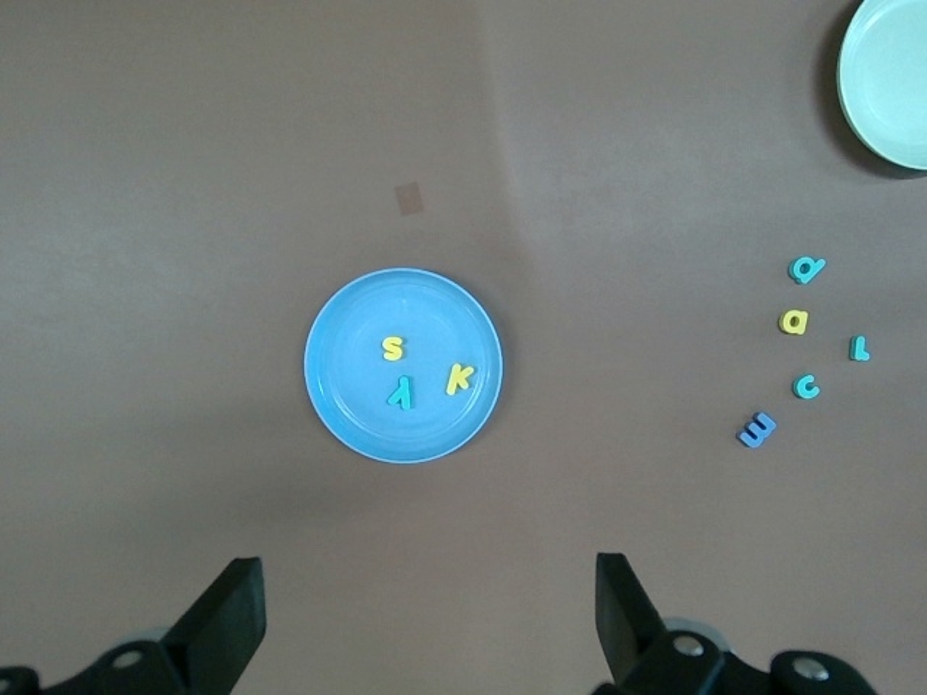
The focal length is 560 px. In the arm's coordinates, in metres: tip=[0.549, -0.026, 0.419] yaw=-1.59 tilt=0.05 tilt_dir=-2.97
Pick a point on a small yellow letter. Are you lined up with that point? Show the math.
Small yellow letter: pixel (458, 372)
Where the gripper would land: (454, 360)
Error right in the picture ≈ 0.004 m
Error up in the picture ≈ -0.013 m
Picture right, in the arm's axes = (cos(yaw), sin(yaw)) = (cos(-1.59), sin(-1.59)) = (-0.019, -1.000)
Picture up, in the arm's axes = (-sin(yaw), cos(yaw)) = (1.000, -0.019)
Move = error right × picture right + error up × picture up = 0.004 × (-0.019, -1.000) + (-0.013) × (1.000, -0.019) = (-0.013, -0.004) m
New position = tip + move = (0.549, -0.026) + (-0.013, -0.004) = (0.536, -0.030) m
Length of the move = √((-0.013)² + (-0.004)²) = 0.014 m
Lined up (within 0.02 m)? 0.014 < 0.02, so yes
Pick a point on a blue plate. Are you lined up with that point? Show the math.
Blue plate: pixel (387, 406)
Where the gripper would land: (454, 360)
Error right in the picture ≈ -0.071 m
Error up in the picture ≈ -0.046 m
Picture right, in the arm's axes = (cos(yaw), sin(yaw)) = (cos(-1.59), sin(-1.59)) = (-0.019, -1.000)
Picture up, in the arm's axes = (-sin(yaw), cos(yaw)) = (1.000, -0.019)
Move = error right × picture right + error up × picture up = -0.071 × (-0.019, -1.000) + (-0.046) × (1.000, -0.019) = (-0.045, 0.072) m
New position = tip + move = (0.549, -0.026) + (-0.045, 0.072) = (0.504, 0.046) m
Length of the move = √((-0.045)² + 0.072²) = 0.085 m
Lined up (within 0.02 m)? 0.085 ≥ 0.02, so no
